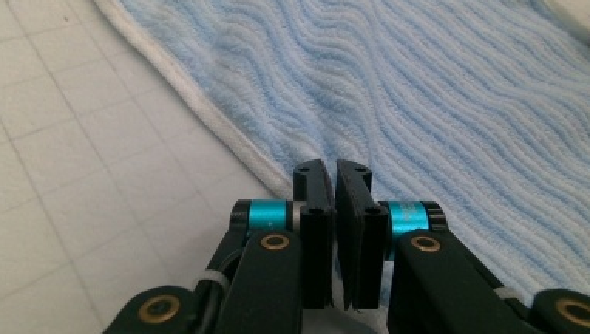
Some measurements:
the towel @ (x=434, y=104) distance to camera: 0.160 m.
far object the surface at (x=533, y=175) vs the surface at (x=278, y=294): The surface at (x=533, y=175).
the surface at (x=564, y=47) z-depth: 0.212 m.
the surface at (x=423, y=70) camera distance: 0.173 m.
